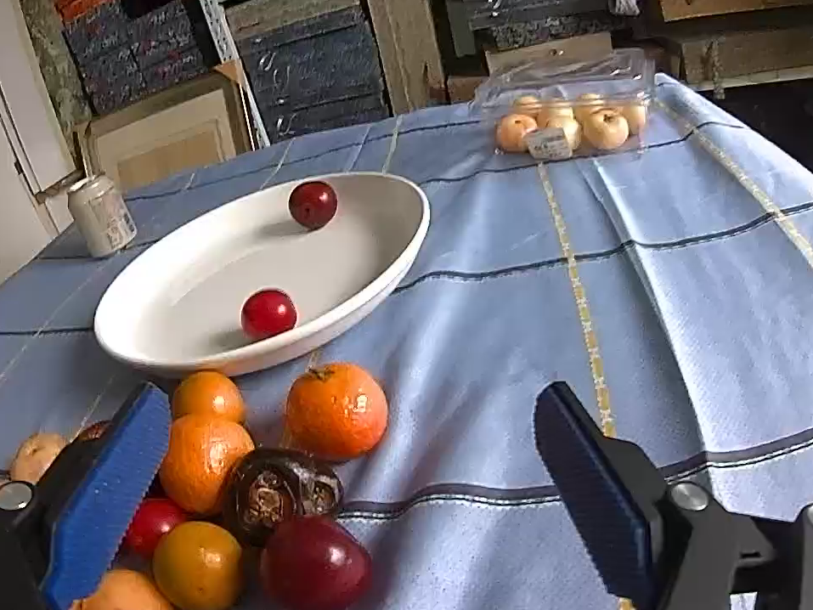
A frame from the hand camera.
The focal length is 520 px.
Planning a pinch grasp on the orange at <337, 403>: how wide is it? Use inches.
1.8 in
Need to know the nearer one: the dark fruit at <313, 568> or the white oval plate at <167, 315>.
the dark fruit
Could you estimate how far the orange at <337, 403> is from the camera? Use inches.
8.5 in
